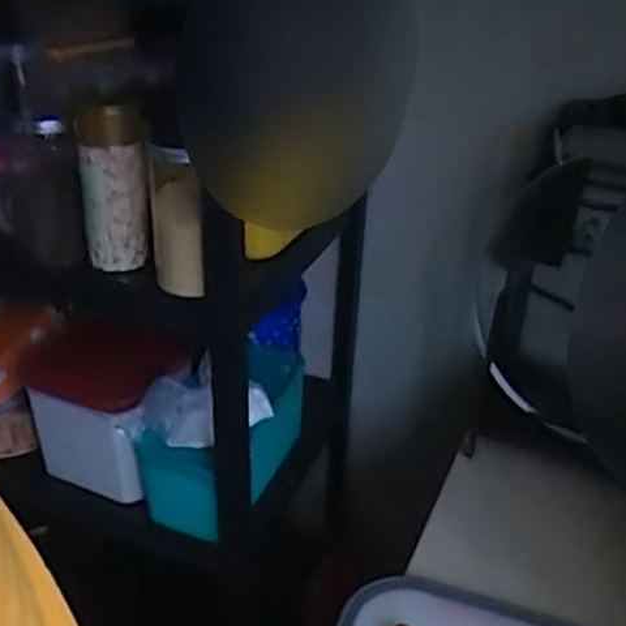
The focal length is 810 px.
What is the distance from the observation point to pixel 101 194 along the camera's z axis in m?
0.81

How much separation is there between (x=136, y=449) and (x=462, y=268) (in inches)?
20.83

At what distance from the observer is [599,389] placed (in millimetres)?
1043

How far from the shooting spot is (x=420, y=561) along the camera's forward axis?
0.92 m

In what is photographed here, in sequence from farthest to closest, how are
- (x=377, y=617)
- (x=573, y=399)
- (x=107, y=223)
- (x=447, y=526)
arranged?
(x=573, y=399)
(x=447, y=526)
(x=107, y=223)
(x=377, y=617)

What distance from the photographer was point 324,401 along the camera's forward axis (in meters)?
1.33

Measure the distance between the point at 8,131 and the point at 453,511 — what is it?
2.137 ft

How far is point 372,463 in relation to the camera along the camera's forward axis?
1382 millimetres

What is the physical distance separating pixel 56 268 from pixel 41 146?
0.16m

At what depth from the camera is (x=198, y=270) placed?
31.28 inches

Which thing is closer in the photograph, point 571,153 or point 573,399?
point 571,153

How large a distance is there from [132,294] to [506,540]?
0.50m

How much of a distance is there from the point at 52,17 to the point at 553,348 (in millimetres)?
778

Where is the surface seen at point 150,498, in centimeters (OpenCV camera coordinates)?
(-19.9, 22.8, 98.4)

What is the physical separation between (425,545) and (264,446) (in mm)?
219

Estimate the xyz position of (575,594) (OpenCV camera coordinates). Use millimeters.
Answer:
(276, 295, 861)

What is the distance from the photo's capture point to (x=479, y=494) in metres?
0.95

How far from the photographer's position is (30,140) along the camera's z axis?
81.9 cm

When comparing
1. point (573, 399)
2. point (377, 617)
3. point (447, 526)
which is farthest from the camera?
point (573, 399)

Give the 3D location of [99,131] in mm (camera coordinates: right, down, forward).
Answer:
(-214, -182, 815)

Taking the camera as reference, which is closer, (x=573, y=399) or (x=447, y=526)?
(x=447, y=526)

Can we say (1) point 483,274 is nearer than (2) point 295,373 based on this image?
No

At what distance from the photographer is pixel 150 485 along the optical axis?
3.185ft
